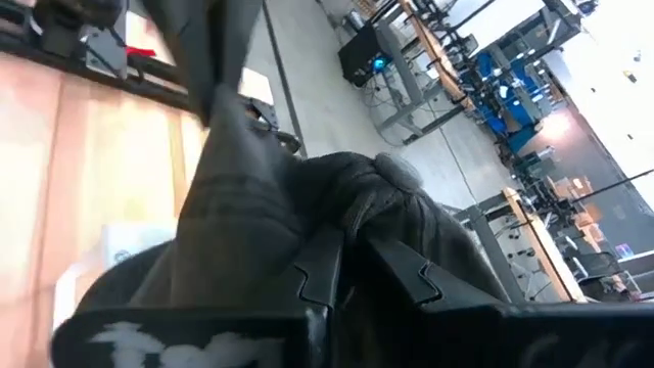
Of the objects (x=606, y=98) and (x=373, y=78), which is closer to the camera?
(x=373, y=78)

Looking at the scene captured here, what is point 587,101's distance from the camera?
4.383m

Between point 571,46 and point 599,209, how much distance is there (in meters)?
2.287

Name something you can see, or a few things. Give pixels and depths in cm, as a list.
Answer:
- hat (220, 133): 12.0 cm

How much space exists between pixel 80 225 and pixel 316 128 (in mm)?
2310

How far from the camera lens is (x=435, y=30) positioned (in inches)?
145.57

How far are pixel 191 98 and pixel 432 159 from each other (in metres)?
4.388

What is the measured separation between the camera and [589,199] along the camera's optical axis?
13.586 ft

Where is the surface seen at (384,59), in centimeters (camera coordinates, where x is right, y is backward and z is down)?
(62.6, -351.4, -129.3)

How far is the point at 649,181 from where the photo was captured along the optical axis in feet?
12.535

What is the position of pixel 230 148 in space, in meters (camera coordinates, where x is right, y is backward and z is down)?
(-0.033, -0.115, -0.011)

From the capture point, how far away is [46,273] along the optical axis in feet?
1.080

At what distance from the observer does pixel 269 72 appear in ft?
8.173

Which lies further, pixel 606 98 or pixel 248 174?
pixel 606 98

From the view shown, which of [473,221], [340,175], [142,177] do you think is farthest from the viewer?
[473,221]

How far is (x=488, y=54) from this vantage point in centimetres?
449.5

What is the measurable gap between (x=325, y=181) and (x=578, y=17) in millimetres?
5794

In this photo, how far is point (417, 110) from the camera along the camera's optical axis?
13.060ft
